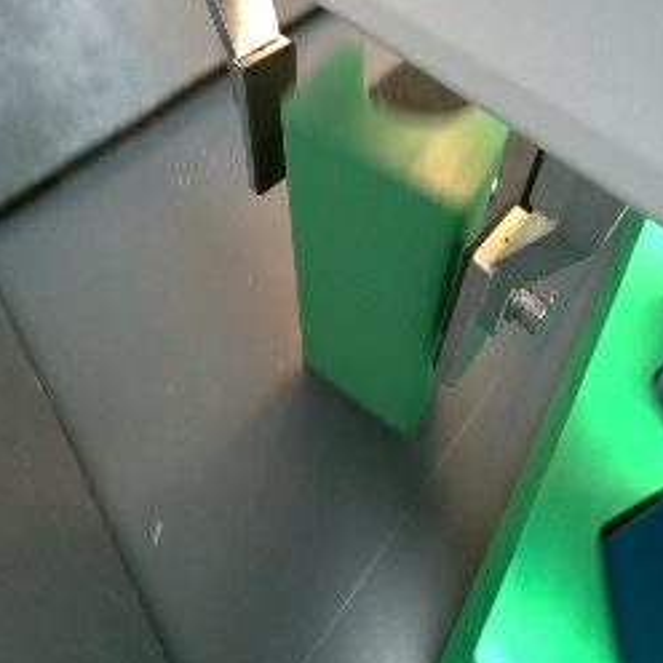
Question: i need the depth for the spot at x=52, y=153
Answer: Roughly 251 millimetres from the viewpoint.

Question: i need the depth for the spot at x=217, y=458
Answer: Roughly 180 millimetres from the viewpoint.

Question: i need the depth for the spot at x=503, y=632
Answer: Roughly 107 millimetres from the viewpoint.

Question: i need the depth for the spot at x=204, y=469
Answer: Roughly 178 millimetres from the viewpoint.

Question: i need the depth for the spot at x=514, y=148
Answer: Roughly 264 millimetres from the viewpoint.

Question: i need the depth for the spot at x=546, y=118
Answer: Roughly 63 millimetres from the viewpoint.

